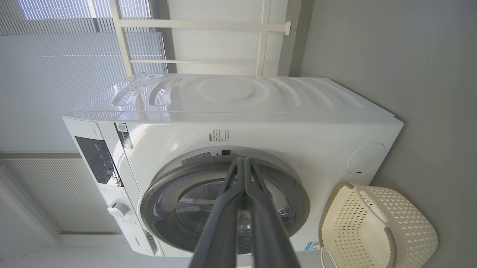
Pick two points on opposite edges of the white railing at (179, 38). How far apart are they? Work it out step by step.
Actual span ≈ 82.2 cm
Edges: (117, 38), (266, 38)
Span in pixels = 266 - 117 = 149 px
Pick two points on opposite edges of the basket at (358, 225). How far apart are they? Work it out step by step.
Actual span ≈ 27.1 cm
Edges: (319, 225), (430, 225)
Span in pixels = 430 - 319 = 111 px
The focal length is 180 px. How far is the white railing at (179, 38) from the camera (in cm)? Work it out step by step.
Depth = focal length · actual span / span in pixels = 180 · 82.2 / 149 = 99.3 cm
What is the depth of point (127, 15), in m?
0.98
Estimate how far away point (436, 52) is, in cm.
33.9
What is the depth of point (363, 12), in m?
0.55
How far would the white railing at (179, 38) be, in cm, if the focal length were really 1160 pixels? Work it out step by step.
Depth = focal length · actual span / span in pixels = 1160 · 82.2 / 149 = 639.9 cm
